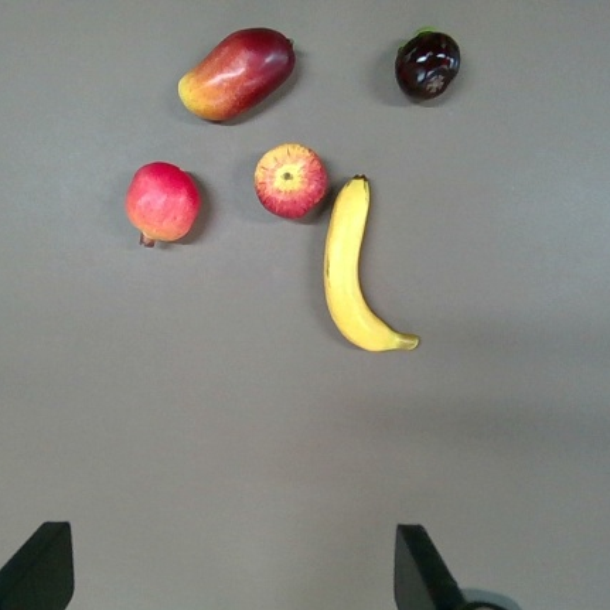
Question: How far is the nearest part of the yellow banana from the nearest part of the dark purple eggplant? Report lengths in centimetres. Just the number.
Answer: 9

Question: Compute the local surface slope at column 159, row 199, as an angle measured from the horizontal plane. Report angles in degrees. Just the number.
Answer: 7

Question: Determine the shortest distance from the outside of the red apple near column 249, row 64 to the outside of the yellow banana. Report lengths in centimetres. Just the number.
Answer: 12

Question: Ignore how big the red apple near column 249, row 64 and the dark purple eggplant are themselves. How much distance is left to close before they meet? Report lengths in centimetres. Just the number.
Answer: 10

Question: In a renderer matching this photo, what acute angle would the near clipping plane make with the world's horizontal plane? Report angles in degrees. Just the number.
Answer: 6

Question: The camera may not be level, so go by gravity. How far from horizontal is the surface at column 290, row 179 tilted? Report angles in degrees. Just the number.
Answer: 3

